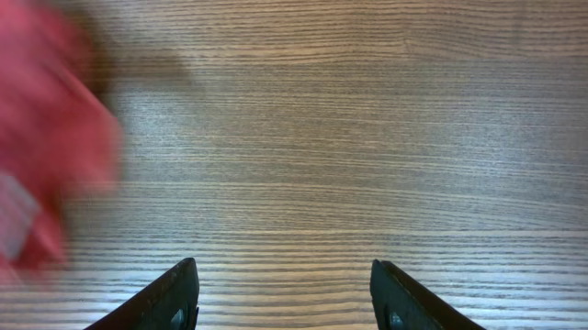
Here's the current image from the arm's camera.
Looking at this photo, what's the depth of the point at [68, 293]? about 228 mm
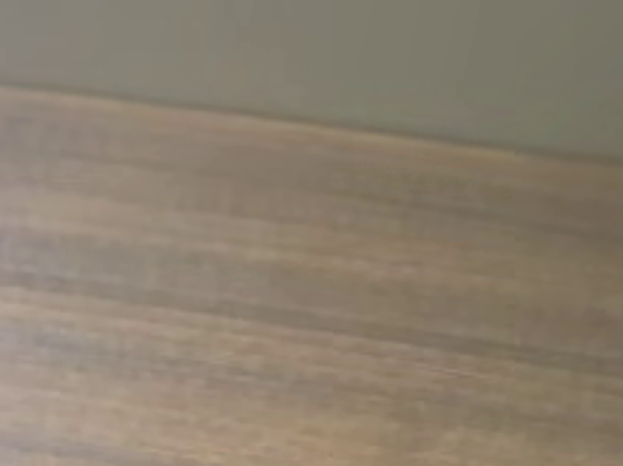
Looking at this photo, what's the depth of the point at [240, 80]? about 641 mm
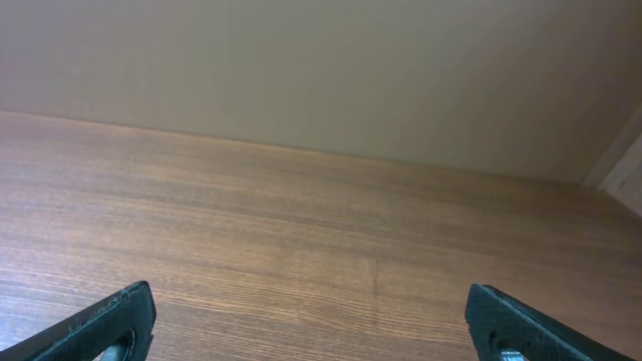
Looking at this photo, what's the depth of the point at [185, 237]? about 374 mm
